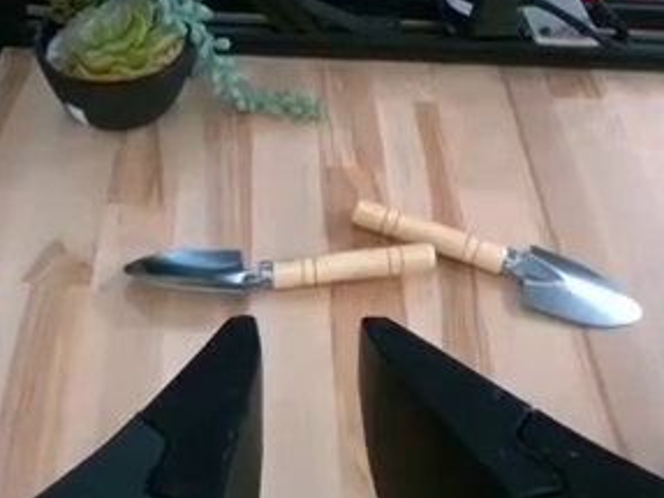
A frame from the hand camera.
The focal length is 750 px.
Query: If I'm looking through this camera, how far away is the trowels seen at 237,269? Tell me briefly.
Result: Roughly 419 millimetres.
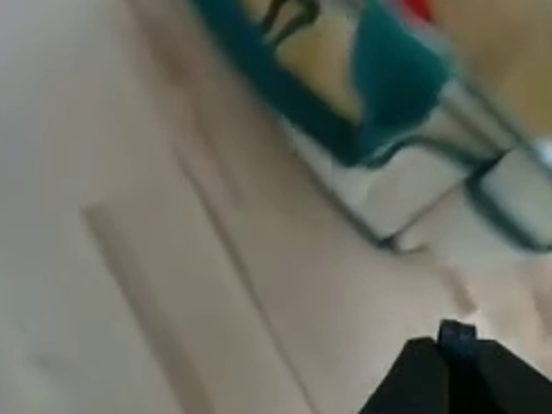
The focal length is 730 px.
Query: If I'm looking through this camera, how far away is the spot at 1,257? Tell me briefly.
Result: Roughly 288 millimetres.
